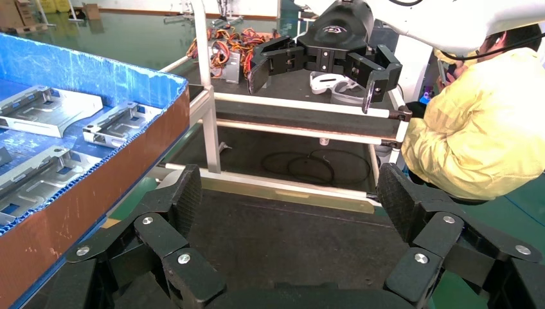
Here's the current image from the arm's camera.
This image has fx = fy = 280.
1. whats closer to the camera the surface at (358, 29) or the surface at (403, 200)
the surface at (403, 200)
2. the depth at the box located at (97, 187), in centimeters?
26.8 cm
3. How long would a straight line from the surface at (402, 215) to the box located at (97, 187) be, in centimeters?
26.8 cm
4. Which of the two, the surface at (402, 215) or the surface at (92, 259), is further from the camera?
the surface at (402, 215)
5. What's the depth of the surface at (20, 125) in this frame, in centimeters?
41.1 cm
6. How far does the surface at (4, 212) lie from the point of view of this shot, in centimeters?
29.7 cm
